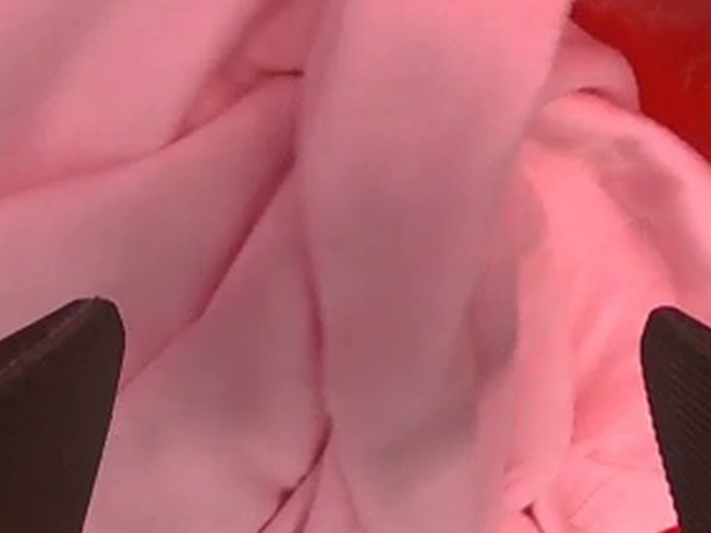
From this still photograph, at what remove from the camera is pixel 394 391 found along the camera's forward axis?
0.576 ft

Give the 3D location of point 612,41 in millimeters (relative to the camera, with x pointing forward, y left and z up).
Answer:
(178, -48, 42)

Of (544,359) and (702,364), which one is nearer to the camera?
(702,364)

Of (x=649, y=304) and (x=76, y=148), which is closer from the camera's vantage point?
(x=76, y=148)

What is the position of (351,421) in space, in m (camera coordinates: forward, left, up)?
(0.180, 0.001, -0.028)

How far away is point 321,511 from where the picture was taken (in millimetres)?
198

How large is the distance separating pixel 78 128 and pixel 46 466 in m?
0.066

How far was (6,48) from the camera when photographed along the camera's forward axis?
16.0cm

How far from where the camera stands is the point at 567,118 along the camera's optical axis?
0.570ft

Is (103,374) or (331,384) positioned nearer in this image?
(103,374)

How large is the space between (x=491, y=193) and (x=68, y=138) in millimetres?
73

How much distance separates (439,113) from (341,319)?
41 millimetres

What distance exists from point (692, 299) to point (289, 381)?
0.265 ft

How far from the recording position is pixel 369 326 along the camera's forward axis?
0.169 m

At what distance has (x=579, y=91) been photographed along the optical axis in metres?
0.173

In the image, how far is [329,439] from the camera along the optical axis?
0.630 ft

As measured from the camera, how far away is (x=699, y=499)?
0.122 meters

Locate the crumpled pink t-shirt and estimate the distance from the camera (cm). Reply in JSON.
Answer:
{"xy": [354, 221], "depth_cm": 15.7}
